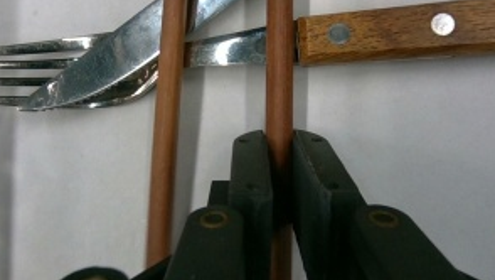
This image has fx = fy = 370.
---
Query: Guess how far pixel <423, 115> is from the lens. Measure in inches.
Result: approx. 4.1 inches
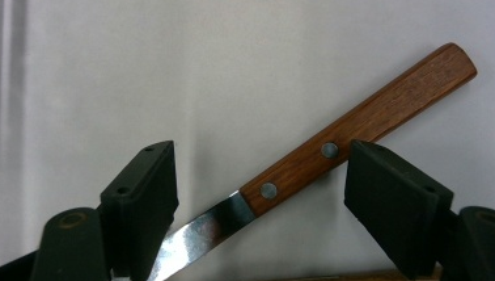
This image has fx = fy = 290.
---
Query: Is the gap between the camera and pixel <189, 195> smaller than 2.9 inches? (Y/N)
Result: N
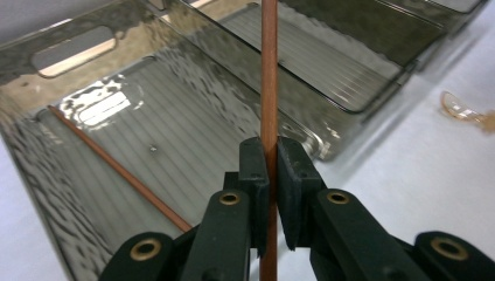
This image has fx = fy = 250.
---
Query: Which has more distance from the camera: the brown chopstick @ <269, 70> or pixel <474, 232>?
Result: pixel <474, 232>
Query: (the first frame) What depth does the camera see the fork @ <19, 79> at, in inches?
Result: approx. 4.7 inches
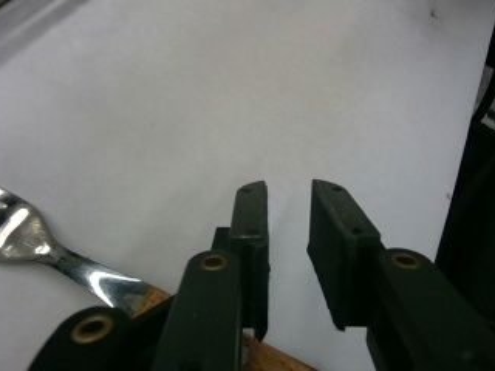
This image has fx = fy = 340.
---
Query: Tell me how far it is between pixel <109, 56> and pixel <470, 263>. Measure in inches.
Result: approx. 9.1 inches
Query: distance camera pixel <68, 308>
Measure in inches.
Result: approx. 4.7 inches
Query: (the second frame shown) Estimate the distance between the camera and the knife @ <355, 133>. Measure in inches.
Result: approx. 4.2 inches
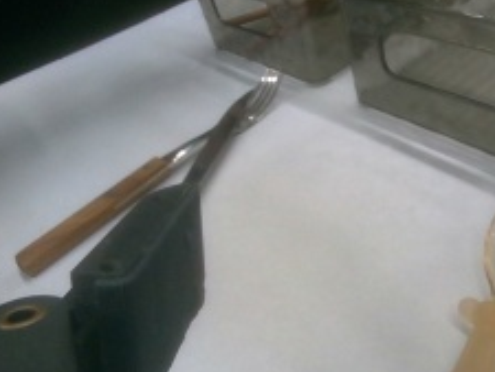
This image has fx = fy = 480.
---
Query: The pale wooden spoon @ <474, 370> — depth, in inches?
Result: approx. 6.2 inches
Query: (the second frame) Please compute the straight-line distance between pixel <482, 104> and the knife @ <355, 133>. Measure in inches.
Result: approx. 2.1 inches
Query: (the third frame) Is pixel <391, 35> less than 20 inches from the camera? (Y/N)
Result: Y
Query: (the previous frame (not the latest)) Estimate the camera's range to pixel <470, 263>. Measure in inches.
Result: approx. 7.5 inches
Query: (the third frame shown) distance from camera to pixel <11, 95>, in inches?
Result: approx. 9.9 inches
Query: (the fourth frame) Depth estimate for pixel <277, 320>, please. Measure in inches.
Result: approx. 5.1 inches
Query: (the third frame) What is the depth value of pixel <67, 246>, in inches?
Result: approx. 5.5 inches
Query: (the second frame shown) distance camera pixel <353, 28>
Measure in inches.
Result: approx. 4.6 inches
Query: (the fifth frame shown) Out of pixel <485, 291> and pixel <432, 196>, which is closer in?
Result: pixel <485, 291>
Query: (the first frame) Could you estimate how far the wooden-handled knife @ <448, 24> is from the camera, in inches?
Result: approx. 3.7 inches
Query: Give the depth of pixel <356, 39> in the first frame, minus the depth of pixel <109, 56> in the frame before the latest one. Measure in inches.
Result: -2.8 inches
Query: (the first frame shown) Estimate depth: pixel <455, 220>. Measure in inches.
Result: approx. 4.1 inches
